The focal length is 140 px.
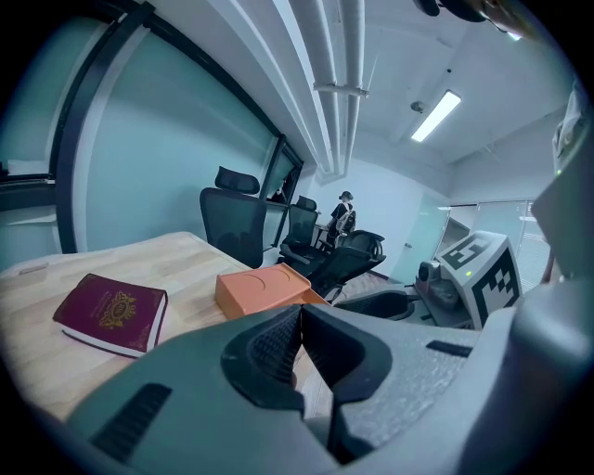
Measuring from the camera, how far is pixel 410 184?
103.66 inches

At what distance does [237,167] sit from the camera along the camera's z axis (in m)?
1.192

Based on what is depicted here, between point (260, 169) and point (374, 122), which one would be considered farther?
point (374, 122)

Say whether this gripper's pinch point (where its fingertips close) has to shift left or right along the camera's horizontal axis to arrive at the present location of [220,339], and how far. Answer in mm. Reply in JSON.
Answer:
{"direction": "left", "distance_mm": 44}

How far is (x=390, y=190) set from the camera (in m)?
2.786

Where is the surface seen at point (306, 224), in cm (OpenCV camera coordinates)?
(11.7, -19.4, 204.1)

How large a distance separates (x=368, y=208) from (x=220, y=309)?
330.8 centimetres

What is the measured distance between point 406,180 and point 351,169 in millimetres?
1326

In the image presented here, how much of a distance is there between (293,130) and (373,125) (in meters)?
2.380

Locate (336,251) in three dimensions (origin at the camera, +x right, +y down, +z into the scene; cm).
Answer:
(20.5, 8.0, 74.7)

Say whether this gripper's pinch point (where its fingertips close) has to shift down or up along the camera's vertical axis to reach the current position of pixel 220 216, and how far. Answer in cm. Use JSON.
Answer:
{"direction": "up", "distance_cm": 18.3}

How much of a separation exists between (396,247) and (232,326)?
11.988ft

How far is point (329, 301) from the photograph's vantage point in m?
1.067

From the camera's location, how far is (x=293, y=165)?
7.596 ft

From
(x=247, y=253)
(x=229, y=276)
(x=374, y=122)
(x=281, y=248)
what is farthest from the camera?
(x=374, y=122)

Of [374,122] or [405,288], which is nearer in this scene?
[405,288]

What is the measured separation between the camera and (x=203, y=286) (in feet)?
1.166

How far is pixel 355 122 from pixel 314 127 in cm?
53.6

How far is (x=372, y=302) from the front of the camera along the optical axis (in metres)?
0.165

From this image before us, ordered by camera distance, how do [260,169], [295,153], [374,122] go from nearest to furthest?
[260,169], [295,153], [374,122]

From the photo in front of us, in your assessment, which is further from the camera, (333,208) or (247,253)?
(333,208)

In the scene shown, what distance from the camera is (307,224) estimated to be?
2.058 meters

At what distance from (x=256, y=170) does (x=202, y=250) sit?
124.5 centimetres

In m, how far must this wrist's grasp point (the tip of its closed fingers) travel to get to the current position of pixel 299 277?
0.358

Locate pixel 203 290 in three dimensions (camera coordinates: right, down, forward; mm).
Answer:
(-269, 152, 339)

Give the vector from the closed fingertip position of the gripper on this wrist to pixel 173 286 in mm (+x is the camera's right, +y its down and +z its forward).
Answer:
(-356, 83, 190)

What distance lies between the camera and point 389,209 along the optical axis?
2.840 metres
